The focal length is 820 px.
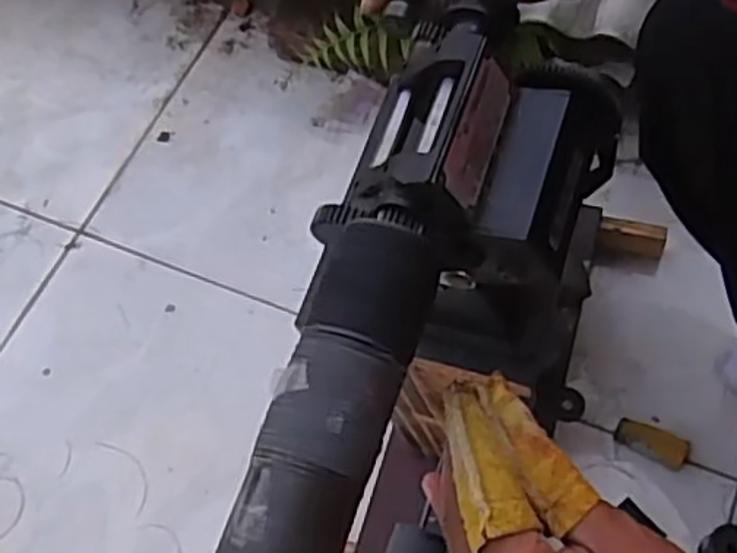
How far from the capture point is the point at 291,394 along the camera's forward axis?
1.006ft

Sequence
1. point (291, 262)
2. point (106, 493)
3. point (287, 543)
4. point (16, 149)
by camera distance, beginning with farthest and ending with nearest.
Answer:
point (16, 149)
point (291, 262)
point (106, 493)
point (287, 543)

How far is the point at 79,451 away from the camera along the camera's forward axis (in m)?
0.92

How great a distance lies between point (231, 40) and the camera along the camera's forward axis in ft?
3.72

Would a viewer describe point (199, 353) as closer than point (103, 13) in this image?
Yes

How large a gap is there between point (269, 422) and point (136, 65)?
939 millimetres

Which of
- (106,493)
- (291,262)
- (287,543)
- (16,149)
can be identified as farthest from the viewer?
(16,149)

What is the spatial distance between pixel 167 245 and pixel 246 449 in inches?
10.68

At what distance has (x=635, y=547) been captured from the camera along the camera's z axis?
0.31 m

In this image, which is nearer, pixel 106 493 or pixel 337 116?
pixel 106 493

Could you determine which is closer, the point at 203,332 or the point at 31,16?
the point at 203,332

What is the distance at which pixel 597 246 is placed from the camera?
92.1cm

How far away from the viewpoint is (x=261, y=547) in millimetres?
284

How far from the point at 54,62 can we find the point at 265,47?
289 millimetres

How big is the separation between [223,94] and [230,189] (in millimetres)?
144

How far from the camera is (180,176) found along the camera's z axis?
1.05 m

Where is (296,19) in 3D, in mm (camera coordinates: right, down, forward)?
(-90, -322, 1034)

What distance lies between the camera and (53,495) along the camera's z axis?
2.967 feet

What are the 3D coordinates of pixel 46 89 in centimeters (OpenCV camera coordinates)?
(-42.4, -24.9, 113.6)

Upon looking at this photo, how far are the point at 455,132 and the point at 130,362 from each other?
70.2 centimetres

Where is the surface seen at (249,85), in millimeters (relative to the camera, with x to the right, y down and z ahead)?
(-154, -250, 1091)

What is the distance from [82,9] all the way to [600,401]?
88.6 cm

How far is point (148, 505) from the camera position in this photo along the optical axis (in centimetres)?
88.6
